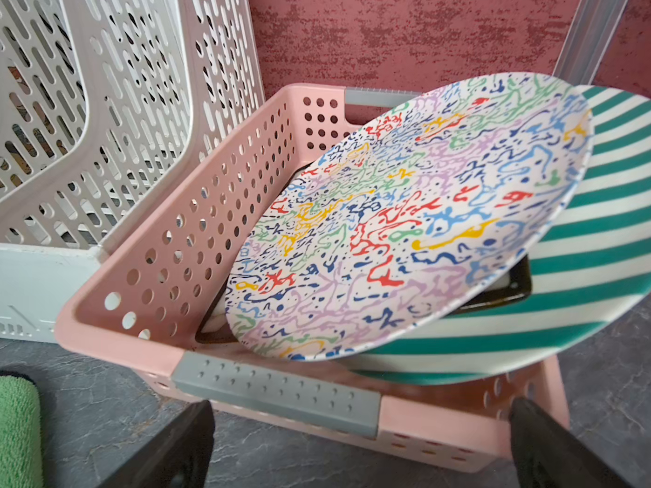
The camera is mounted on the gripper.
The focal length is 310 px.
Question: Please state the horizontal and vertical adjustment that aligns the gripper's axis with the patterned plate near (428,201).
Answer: Move the gripper 42 mm right and 24 mm up.

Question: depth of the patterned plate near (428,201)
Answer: Roughly 188 mm.

